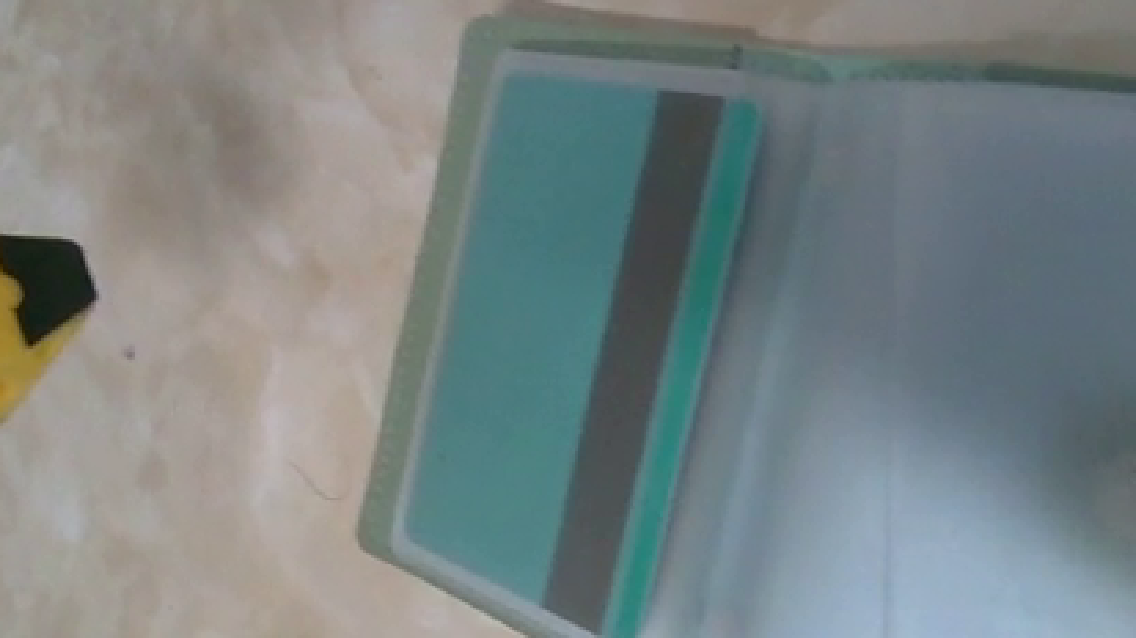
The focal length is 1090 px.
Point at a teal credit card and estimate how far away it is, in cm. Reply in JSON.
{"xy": [609, 202], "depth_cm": 17.5}
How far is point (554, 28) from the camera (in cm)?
19.8
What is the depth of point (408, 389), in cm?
21.3
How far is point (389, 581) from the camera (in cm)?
21.9
